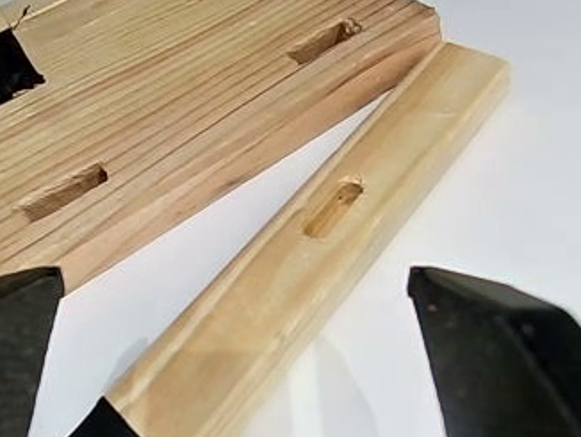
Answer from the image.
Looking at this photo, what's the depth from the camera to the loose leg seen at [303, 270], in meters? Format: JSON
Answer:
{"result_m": 0.176}
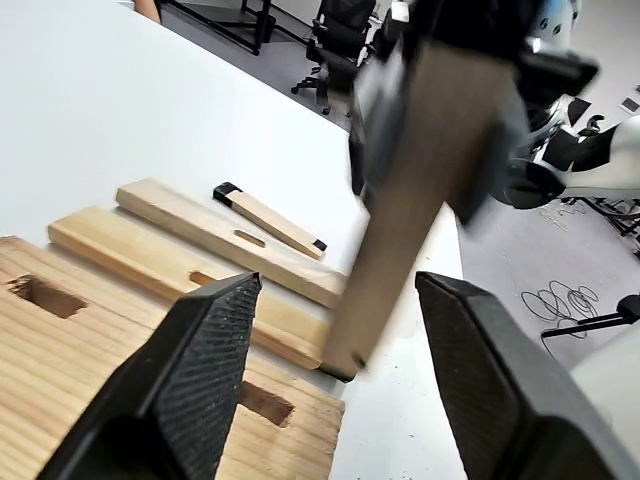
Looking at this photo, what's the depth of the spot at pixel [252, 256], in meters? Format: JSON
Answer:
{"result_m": 0.258}
